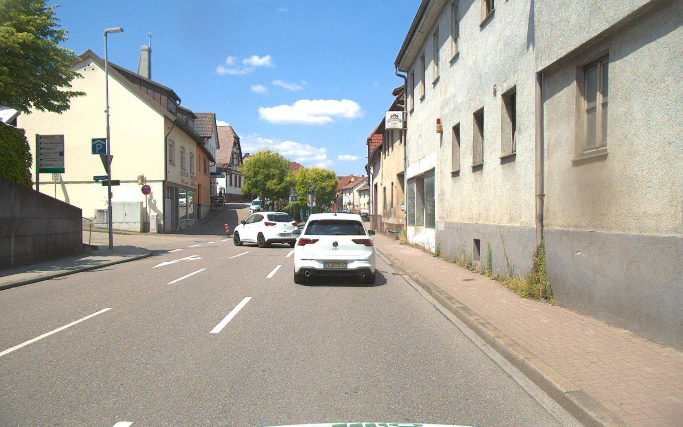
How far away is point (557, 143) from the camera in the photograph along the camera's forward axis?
333 inches

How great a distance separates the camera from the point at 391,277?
44.1ft

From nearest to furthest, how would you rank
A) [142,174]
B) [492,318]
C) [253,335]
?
[253,335], [492,318], [142,174]

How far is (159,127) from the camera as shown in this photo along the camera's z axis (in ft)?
117

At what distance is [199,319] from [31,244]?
11.4 meters

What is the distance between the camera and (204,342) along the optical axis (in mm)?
6608

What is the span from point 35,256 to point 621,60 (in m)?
16.4

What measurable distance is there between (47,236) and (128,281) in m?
6.85

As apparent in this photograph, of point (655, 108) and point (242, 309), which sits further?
point (242, 309)

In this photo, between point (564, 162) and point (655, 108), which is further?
point (564, 162)

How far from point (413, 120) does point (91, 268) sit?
12699mm

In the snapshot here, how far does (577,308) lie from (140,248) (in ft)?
65.5

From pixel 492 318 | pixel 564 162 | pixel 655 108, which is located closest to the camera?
pixel 655 108

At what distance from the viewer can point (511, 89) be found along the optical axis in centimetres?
1092

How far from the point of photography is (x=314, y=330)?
24.2 feet

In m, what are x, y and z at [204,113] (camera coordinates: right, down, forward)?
(-16.89, -10.87, 68.01)

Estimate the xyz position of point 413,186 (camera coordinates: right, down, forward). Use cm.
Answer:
(262, -86, 2245)

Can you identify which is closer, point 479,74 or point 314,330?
point 314,330

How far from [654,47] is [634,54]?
0.41 m

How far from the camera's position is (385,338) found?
695 centimetres

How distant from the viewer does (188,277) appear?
12.9 meters

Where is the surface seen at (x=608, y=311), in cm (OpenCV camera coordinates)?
(313, 115, 688)

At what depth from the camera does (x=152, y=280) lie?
12.6 metres
